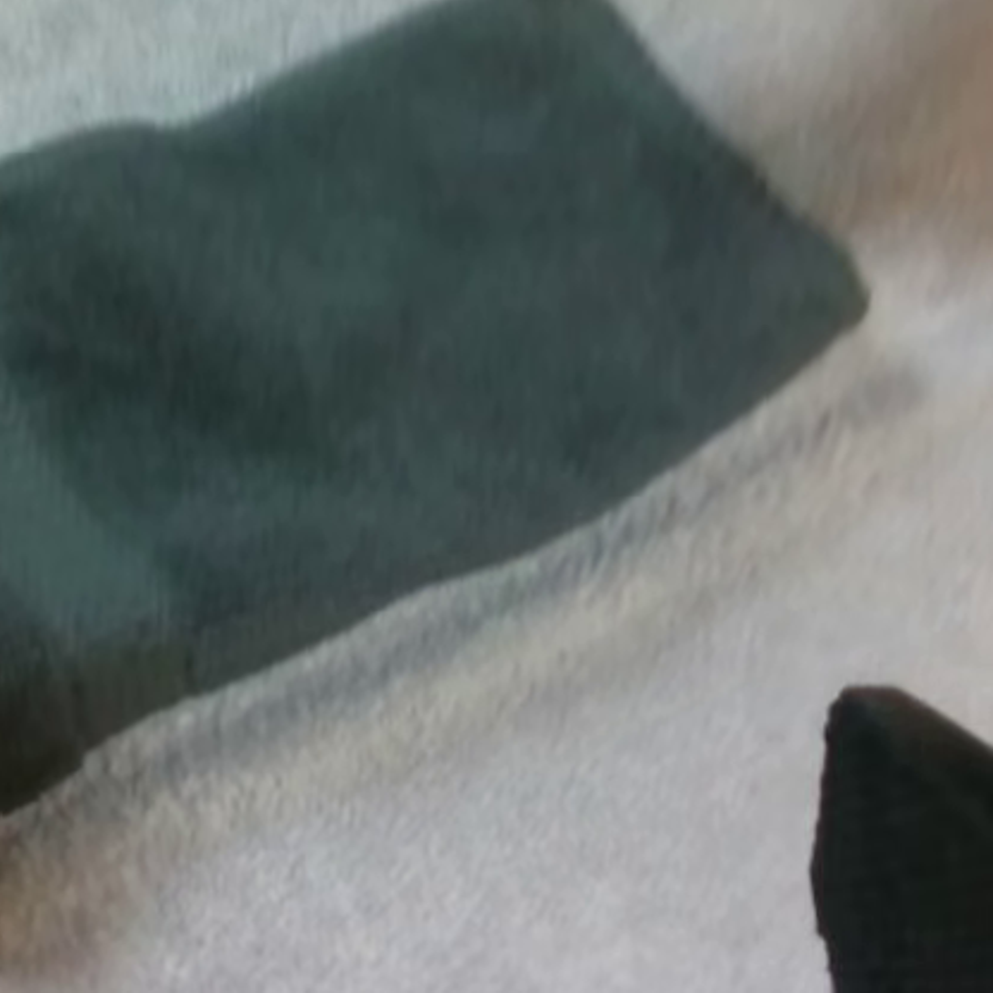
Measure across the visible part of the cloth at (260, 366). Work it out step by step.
True size ≈ 13.1 cm
Opposite edges: (141, 127), (380, 605)
Size in the image = sqrt((380 - 141)^2 + (605 - 127)^2) = 534 px
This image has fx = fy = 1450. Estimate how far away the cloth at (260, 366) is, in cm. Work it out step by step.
Distance from the camera = focal length * true size / size in the image = 1450 * 13.1 / 534 = 35.6 cm
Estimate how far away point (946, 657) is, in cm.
40.2
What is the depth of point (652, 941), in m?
0.352
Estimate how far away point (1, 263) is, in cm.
34.0
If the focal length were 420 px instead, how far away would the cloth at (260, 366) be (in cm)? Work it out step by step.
Distance from the camera = focal length * true size / size in the image = 420 * 13.1 / 534 = 10.3 cm
